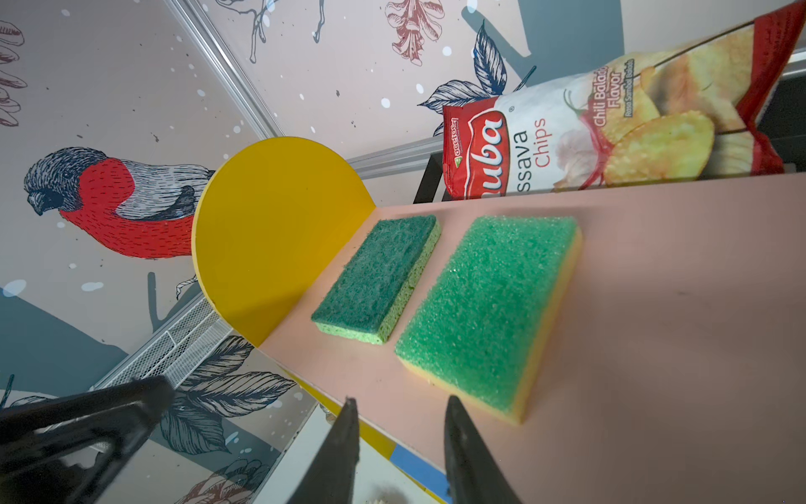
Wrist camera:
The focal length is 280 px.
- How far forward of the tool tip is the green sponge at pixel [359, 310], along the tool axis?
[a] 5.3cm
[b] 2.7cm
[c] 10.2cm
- c
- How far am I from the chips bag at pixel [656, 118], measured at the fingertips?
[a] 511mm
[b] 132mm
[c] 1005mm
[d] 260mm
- d
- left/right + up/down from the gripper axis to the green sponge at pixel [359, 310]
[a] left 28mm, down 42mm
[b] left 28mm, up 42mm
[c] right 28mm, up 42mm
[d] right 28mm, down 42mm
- a
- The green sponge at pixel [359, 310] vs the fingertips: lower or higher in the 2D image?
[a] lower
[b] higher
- b
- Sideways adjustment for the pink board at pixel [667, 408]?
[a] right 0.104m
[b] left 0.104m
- a
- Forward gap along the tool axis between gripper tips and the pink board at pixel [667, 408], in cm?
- 0.9cm.
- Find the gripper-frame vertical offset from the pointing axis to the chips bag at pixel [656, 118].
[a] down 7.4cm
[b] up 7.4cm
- b
